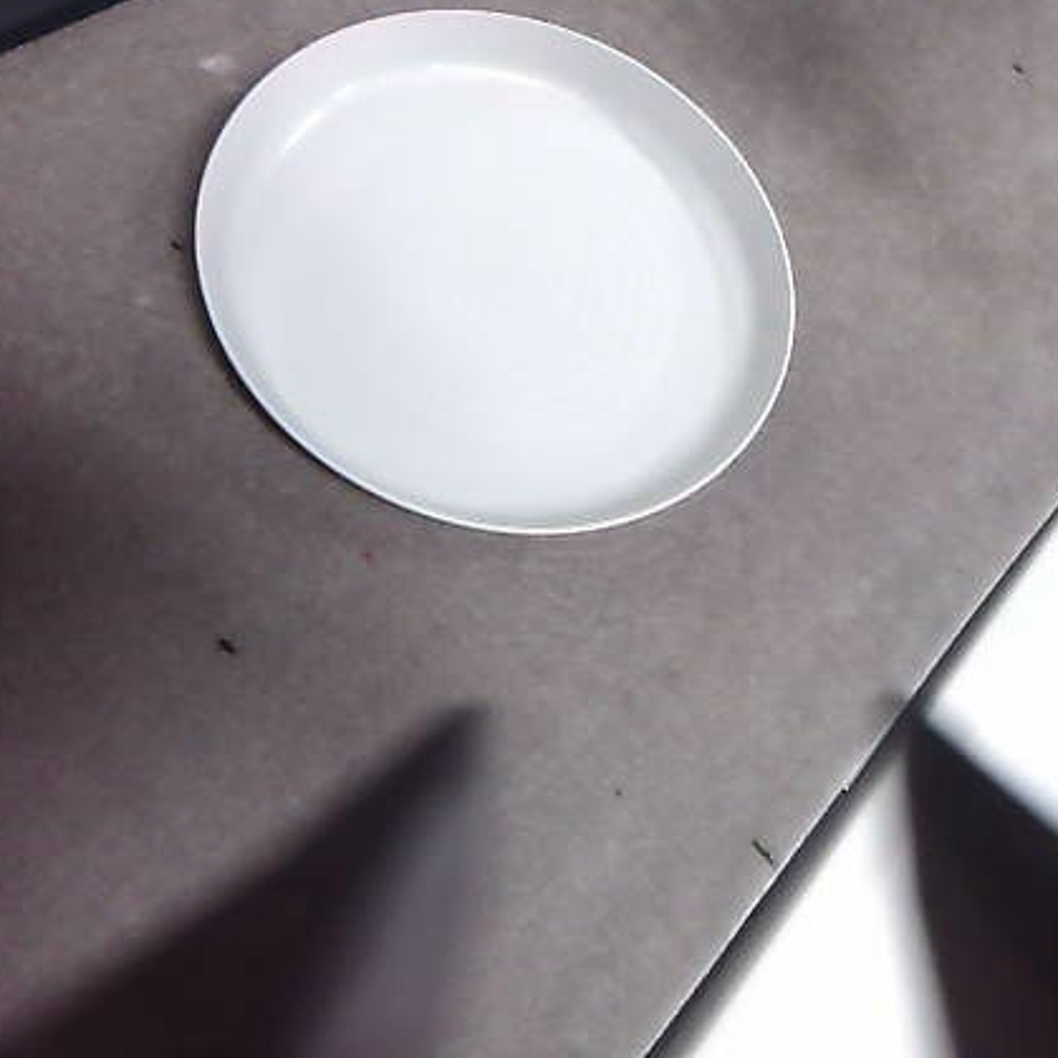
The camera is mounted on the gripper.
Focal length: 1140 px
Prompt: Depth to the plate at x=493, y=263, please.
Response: The plate at x=493, y=263 sits about 371 mm away.

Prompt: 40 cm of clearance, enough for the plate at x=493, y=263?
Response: yep

